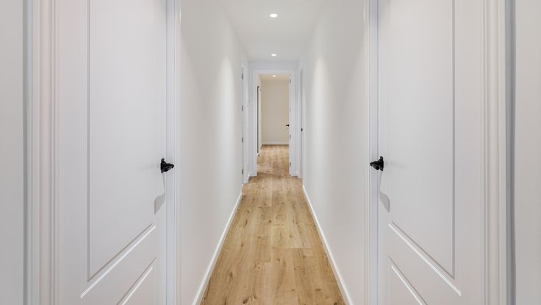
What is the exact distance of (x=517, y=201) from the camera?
61 centimetres

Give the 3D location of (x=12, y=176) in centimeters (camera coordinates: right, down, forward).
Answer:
(-46, 4, 58)

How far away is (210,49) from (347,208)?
1.61m

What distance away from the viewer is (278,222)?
395 centimetres

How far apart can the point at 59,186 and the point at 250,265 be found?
226 centimetres

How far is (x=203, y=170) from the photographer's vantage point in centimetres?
237

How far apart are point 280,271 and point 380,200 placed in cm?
142

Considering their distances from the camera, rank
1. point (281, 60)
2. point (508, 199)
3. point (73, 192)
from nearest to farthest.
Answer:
point (508, 199) → point (73, 192) → point (281, 60)

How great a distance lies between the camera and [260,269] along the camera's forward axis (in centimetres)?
270

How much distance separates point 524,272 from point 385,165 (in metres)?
0.89

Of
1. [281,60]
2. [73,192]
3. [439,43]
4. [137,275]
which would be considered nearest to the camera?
[73,192]

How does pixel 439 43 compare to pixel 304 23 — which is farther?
pixel 304 23

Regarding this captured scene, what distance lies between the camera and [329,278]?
254cm

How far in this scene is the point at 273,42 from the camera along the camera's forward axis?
4.80 metres

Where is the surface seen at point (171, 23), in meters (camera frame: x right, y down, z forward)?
(-0.48, -0.62, 1.57)

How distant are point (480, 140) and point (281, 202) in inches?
167

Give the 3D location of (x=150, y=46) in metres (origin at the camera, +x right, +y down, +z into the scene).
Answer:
(-0.49, -0.43, 1.32)

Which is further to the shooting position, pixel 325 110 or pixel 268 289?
pixel 325 110

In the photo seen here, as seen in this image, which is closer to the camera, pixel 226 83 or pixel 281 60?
pixel 226 83

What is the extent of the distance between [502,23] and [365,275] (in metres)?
1.32

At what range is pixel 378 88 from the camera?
1.54 meters

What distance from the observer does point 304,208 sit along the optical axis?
15.0 ft

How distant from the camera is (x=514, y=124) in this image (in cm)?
62
